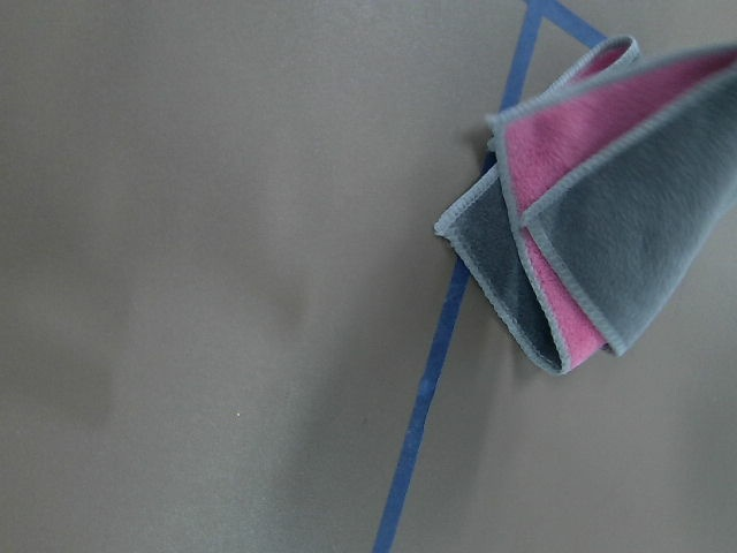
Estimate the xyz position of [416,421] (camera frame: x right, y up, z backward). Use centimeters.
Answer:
(2.2, -6.6, -24.7)

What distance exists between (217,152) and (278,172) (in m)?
0.023

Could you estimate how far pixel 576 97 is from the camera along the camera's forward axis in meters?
0.256

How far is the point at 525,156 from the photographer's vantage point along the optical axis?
249 mm

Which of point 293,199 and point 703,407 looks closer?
point 293,199

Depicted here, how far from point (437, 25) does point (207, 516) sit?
0.220 metres

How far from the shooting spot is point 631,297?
26.8 cm

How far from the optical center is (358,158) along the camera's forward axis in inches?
8.54

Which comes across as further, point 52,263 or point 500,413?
point 500,413

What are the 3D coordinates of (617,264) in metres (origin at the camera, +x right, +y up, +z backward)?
(0.122, 0.007, -0.262)

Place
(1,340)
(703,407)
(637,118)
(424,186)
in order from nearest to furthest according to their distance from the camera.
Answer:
(1,340), (424,186), (637,118), (703,407)

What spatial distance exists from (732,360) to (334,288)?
0.311m

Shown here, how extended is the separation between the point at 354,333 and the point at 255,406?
5.0 centimetres

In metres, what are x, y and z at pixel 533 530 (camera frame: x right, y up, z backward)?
(0.091, -0.138, -0.293)

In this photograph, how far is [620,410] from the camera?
31.7 cm

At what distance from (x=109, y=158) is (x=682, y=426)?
0.367 metres

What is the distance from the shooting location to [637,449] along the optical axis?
33.2 centimetres

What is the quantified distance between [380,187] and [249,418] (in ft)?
0.354

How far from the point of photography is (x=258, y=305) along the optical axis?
0.676 ft

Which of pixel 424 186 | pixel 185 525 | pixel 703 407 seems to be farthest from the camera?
pixel 703 407

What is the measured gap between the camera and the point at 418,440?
0.249 m

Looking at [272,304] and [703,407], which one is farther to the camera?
[703,407]

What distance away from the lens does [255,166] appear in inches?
7.79
